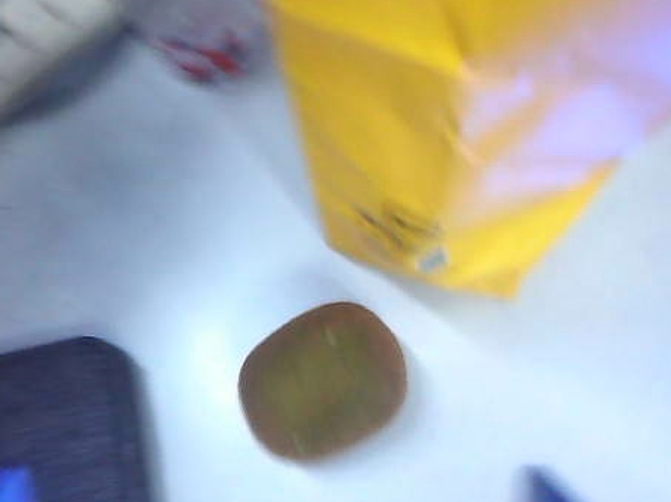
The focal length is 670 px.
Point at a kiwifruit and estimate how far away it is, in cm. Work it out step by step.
Location: (323, 382)
Endpoints: (249, 424), (398, 341)
Span in pixels = √((398 - 249)² + (424 - 341)²) = 171 px
Real span ≈ 7.3 cm
Distance = focal length × real span / span in pixels = 670 × 7.3 / 171 = 28.6 cm
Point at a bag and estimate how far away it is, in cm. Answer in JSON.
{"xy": [483, 42], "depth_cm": 13.1}
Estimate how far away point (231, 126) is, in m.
0.383
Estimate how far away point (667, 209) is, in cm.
33.1
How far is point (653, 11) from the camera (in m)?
0.117
